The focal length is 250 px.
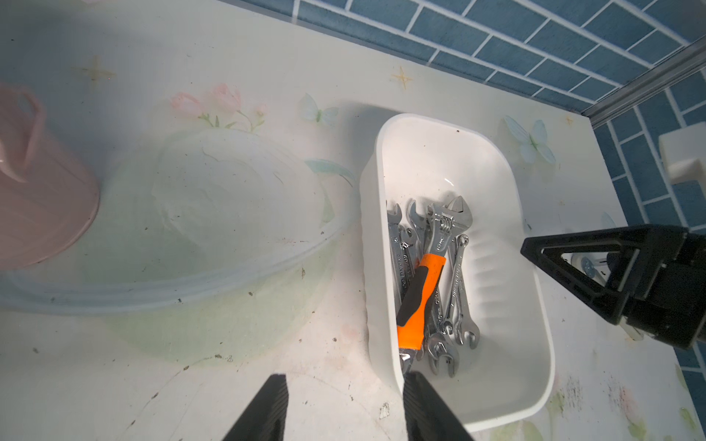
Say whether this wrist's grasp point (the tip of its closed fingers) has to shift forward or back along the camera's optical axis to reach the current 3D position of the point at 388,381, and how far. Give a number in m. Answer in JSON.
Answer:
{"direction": "forward", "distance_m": 0.086}

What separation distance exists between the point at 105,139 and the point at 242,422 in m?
0.245

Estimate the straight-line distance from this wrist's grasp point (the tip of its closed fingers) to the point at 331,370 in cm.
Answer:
13.2

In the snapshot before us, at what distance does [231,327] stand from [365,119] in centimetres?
25.5

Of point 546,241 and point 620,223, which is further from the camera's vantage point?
point 620,223

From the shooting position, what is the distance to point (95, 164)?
193 mm

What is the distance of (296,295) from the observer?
220 millimetres

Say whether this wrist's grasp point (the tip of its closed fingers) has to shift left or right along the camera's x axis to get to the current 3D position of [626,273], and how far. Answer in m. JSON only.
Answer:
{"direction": "right", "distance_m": 0.173}

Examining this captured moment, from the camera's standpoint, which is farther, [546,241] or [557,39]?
[557,39]

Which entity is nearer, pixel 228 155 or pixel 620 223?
pixel 228 155

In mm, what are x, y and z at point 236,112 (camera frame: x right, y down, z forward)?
(-108, -116, 247)

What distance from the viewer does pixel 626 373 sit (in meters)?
0.354

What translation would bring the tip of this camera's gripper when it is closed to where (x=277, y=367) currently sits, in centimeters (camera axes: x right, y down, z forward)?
(-5.4, 4.9, 10.5)

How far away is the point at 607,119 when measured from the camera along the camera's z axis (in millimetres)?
511

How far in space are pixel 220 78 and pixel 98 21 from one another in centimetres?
10.3

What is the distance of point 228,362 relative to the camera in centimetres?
19.0

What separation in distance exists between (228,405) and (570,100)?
0.742m

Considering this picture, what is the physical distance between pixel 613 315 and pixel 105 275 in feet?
1.123

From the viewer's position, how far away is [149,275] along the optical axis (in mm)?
187

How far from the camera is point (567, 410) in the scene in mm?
296

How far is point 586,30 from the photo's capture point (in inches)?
14.70

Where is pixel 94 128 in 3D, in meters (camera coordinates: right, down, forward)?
(-0.202, -0.082, 0.199)

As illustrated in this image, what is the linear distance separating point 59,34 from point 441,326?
0.423 metres

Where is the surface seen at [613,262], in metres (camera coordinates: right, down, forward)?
(0.180, 0.016, 0.165)

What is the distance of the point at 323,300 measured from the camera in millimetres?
226

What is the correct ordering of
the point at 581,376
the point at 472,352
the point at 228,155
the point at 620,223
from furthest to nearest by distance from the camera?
1. the point at 620,223
2. the point at 581,376
3. the point at 472,352
4. the point at 228,155

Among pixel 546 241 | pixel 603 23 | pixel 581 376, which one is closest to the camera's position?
pixel 546 241
